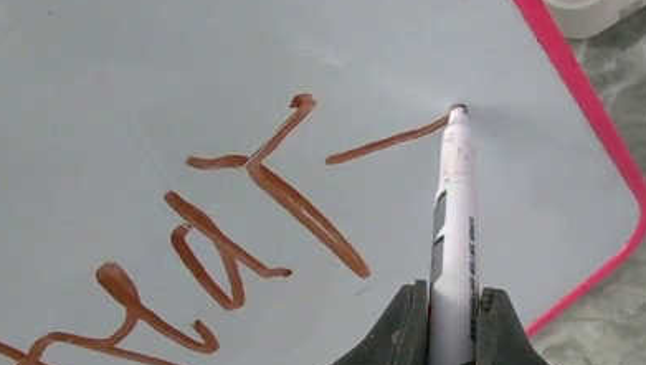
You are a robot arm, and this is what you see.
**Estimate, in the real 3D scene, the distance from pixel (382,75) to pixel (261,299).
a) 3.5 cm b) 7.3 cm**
b

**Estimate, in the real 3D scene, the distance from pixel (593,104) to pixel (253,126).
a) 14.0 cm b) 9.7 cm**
b

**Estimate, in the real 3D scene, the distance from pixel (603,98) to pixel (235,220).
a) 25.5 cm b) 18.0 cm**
b

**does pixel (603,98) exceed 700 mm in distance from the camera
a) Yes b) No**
b

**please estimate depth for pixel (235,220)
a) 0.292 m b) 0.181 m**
b

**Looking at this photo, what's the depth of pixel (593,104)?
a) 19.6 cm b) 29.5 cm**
a

